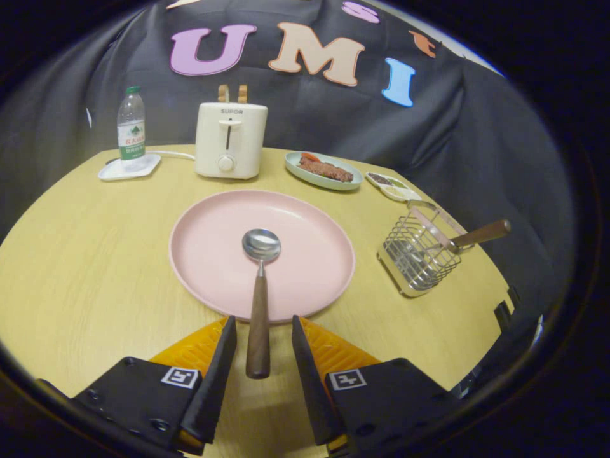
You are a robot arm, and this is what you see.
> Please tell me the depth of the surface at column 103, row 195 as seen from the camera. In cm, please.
Depth: 23.0 cm.
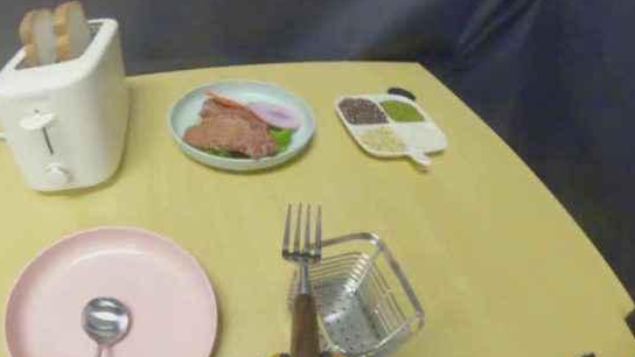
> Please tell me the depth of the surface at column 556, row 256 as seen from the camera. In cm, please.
Depth: 45.0 cm.
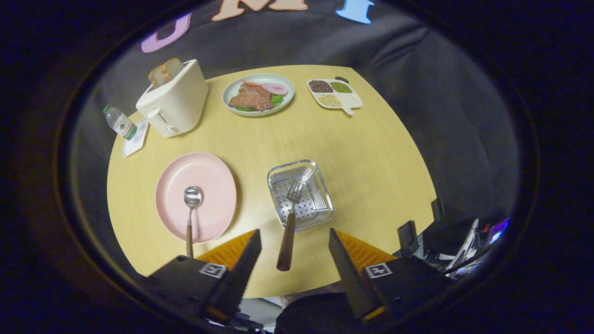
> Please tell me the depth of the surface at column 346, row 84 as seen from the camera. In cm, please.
Depth: 43.7 cm.
